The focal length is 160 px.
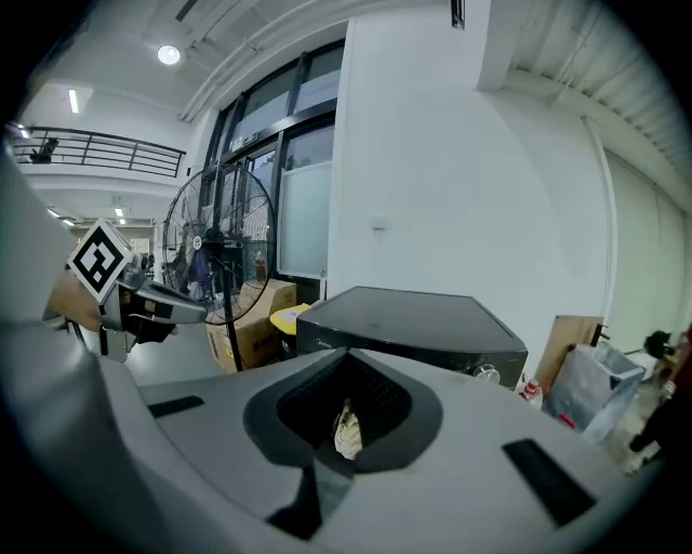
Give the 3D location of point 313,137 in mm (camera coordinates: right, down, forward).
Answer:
(-437, -1533, 1553)

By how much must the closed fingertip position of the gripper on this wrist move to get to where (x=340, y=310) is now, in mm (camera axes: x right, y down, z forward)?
(-28, 75, 411)

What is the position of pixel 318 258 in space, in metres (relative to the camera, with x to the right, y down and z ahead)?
(-0.334, -0.130, 1.654)

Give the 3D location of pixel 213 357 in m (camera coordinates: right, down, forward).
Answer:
(-1.325, 0.841, 1.185)

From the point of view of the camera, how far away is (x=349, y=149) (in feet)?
3.492

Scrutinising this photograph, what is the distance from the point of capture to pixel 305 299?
1.838 m

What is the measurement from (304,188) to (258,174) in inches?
37.05

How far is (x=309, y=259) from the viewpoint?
1.702 metres

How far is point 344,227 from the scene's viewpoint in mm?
1144

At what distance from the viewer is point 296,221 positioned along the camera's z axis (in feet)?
5.645

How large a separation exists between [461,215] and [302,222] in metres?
1.476

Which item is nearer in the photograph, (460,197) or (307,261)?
(460,197)

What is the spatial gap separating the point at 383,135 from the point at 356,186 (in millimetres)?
432

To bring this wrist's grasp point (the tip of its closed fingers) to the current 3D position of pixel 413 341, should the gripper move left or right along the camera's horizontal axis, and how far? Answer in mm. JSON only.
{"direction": "right", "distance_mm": 141}

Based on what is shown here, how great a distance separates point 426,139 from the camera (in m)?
0.849

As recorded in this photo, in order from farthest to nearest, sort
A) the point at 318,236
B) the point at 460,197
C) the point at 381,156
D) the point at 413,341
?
1. the point at 318,236
2. the point at 381,156
3. the point at 460,197
4. the point at 413,341

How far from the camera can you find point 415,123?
0.855m

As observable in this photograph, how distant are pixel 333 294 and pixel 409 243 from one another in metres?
0.654

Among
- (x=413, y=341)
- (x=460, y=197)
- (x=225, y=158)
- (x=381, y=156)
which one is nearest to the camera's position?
(x=413, y=341)

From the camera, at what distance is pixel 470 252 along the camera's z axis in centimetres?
83.8

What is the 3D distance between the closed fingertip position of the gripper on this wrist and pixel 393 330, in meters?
0.302

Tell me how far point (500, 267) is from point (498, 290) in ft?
0.453

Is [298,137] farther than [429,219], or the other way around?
[298,137]

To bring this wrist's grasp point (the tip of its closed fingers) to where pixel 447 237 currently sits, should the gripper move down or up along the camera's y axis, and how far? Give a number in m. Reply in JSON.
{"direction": "up", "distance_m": 0.251}

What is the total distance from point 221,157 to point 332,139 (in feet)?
8.205

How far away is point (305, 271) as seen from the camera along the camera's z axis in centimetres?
174.1
